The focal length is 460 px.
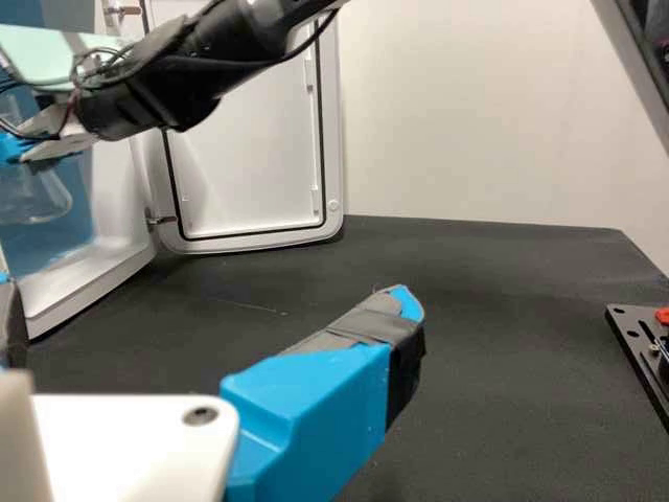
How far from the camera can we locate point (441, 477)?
0.308 m

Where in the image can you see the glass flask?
(31,194)

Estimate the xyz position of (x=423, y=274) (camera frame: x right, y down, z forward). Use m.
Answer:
(0.117, 0.028, 0.597)

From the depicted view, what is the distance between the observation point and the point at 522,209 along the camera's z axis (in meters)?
0.770

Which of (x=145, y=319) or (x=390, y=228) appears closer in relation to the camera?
(x=145, y=319)

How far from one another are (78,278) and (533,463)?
495 millimetres

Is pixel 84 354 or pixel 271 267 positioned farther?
pixel 271 267

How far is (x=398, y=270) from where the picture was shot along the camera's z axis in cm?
61.3

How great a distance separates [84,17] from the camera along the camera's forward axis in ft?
1.852

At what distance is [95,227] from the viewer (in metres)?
0.657

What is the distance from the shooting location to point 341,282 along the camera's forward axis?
581 millimetres

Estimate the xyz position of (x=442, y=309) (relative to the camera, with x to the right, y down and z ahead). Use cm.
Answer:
(12.1, 6.2, 51.4)

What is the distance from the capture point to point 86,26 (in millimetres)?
568

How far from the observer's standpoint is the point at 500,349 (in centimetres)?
44.0

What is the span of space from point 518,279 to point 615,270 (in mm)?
129

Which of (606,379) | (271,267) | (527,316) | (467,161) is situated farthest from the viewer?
(467,161)

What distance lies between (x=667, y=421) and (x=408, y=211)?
52.1 centimetres

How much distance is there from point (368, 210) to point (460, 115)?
0.216 m
